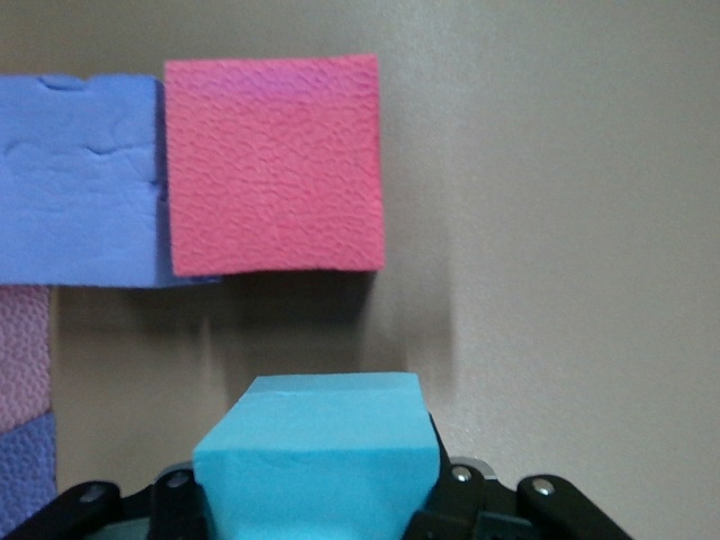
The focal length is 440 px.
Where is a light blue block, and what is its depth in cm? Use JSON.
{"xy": [316, 456], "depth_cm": 10.0}
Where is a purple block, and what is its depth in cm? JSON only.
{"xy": [28, 488], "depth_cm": 17.5}
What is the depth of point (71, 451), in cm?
18.3
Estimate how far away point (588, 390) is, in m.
0.179
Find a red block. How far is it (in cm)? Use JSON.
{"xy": [273, 140], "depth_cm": 12.6}
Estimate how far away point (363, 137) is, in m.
0.125
